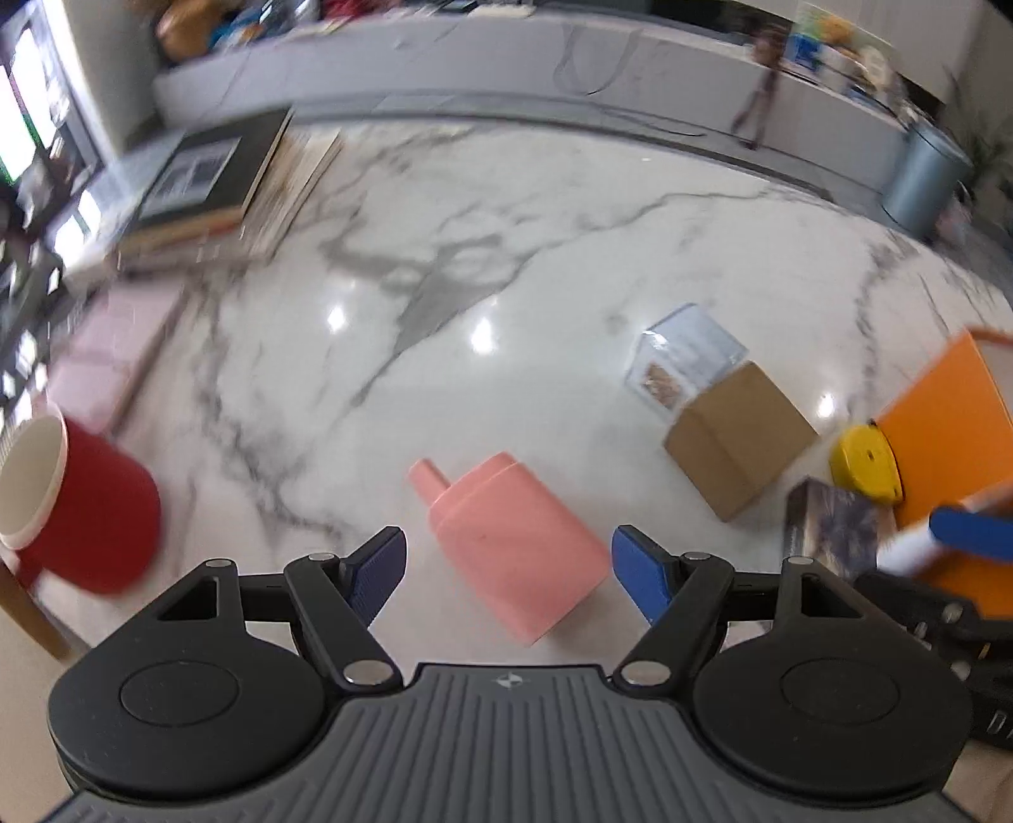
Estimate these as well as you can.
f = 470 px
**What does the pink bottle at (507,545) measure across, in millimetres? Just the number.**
48

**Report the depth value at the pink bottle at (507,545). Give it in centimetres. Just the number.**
17.4

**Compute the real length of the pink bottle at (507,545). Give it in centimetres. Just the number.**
6.8

